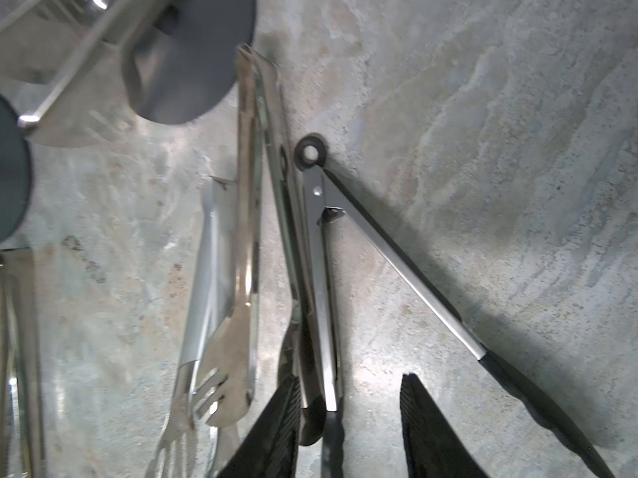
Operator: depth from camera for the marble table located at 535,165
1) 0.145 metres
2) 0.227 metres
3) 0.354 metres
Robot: 1) 0.145 metres
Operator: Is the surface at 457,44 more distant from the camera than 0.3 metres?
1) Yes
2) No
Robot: 2) No
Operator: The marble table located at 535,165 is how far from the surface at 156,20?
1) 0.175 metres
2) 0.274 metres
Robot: 2) 0.274 metres
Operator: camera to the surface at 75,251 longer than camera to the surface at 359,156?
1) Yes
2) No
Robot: 1) Yes
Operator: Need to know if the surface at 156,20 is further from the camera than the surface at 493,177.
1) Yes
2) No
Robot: 1) Yes
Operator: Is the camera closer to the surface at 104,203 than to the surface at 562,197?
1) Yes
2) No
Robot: 2) No
